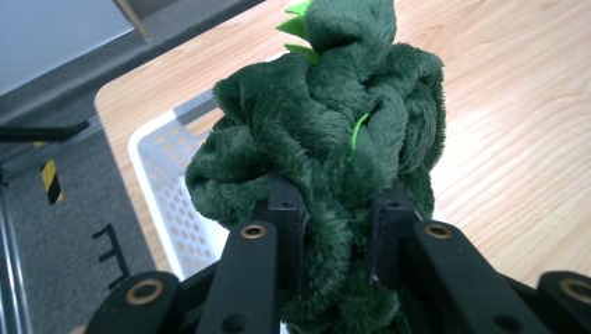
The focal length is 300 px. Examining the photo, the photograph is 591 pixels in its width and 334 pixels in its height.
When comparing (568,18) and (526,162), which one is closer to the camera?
(526,162)

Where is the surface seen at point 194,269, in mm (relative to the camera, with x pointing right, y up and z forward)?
(-76, -76, 225)

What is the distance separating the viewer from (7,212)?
1.027m

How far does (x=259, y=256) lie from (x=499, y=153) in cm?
31.0

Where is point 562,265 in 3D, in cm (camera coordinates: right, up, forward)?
(21.8, -8.0, 24.6)

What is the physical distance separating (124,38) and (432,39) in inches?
51.89

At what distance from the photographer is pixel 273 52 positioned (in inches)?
15.00

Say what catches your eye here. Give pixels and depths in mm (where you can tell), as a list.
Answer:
- white basket (163, 181): 271 mm
- plush toy (328, 139)

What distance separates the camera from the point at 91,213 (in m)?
0.989

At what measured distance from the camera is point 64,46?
115.3 centimetres

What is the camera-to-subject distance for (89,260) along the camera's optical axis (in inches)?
36.36

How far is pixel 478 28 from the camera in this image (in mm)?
361

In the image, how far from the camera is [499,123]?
0.305 meters

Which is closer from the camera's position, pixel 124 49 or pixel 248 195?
pixel 248 195

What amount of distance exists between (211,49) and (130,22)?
42.26 inches

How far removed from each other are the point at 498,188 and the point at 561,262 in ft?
0.240

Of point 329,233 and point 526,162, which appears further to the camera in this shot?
point 526,162

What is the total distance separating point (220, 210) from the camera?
4.40 inches
